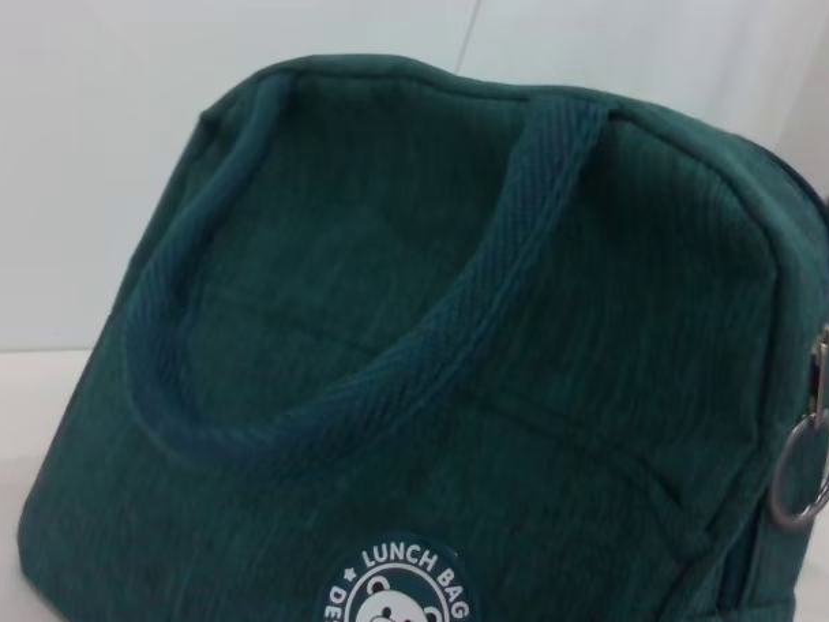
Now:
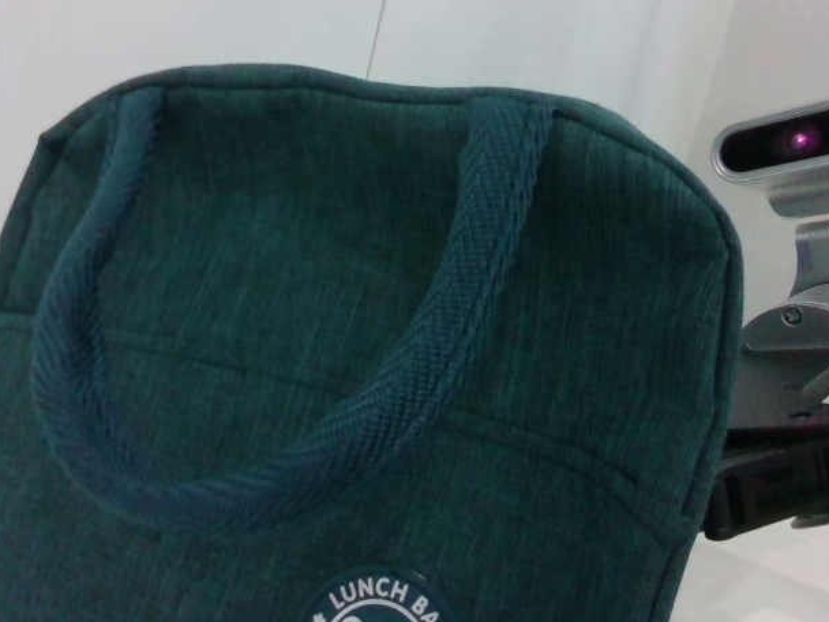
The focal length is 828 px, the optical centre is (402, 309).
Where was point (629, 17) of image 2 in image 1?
[718, 28]
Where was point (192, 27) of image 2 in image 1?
[293, 17]
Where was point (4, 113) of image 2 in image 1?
[113, 91]
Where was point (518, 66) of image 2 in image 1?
[604, 71]
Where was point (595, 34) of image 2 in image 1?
[683, 44]
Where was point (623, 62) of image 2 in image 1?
[709, 73]
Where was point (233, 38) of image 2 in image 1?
[330, 30]
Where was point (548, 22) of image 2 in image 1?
[637, 29]
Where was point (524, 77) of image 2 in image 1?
[608, 83]
